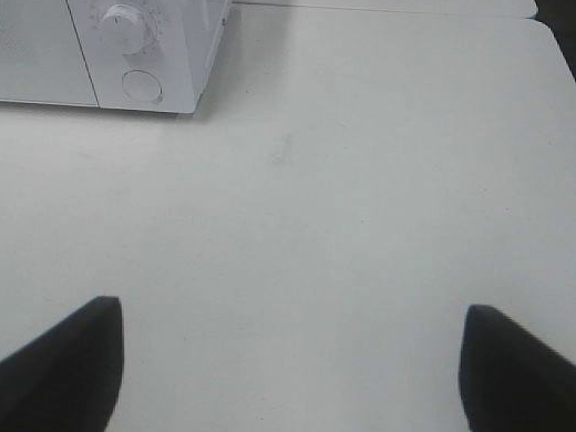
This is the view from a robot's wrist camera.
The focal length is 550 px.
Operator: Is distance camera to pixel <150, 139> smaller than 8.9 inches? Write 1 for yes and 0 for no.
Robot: 0
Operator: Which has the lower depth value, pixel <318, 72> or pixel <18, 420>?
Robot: pixel <18, 420>
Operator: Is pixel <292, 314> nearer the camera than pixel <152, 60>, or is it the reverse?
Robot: pixel <292, 314>
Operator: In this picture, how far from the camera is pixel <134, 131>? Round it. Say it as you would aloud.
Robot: twenty-one inches
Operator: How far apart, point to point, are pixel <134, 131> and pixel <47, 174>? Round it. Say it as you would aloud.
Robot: three inches
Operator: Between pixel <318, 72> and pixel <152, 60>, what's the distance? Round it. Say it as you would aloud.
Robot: seven inches
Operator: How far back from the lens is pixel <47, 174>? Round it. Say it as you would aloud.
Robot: nineteen inches
